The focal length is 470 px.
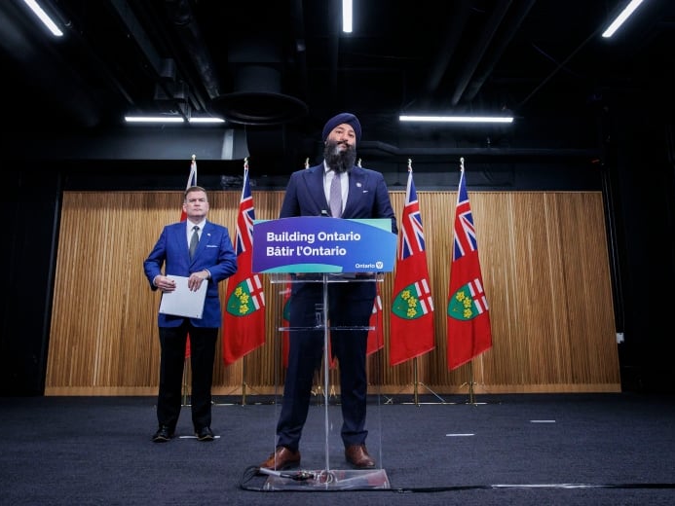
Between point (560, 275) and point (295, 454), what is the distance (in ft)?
16.4

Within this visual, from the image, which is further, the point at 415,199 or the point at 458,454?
the point at 415,199

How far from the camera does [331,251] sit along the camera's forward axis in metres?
1.49

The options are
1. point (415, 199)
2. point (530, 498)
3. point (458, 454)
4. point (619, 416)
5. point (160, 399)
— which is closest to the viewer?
point (530, 498)

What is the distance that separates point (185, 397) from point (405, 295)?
7.84 ft

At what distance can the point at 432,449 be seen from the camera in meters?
2.37

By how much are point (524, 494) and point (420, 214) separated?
4022mm

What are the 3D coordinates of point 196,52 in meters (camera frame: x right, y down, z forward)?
(-1.33, -1.89, 4.36)

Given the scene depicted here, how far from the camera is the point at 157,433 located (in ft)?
8.47

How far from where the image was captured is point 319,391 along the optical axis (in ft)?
5.55

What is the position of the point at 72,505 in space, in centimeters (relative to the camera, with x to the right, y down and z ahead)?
(-85, 81, 147)

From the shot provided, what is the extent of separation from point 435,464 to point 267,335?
3712 millimetres

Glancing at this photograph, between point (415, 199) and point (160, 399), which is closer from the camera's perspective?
point (160, 399)

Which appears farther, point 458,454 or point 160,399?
point 160,399

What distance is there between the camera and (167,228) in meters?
2.89

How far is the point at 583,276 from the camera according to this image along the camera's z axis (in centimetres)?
582

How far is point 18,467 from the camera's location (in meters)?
1.98

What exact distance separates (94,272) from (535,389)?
546 cm

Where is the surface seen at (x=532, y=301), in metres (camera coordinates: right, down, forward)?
(2.37, 0.59, 5.73)

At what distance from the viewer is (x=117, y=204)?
19.2 ft

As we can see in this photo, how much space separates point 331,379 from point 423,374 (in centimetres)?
404

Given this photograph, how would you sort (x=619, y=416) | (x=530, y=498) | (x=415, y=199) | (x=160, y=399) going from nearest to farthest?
(x=530, y=498), (x=160, y=399), (x=619, y=416), (x=415, y=199)

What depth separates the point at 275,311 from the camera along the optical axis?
176 cm
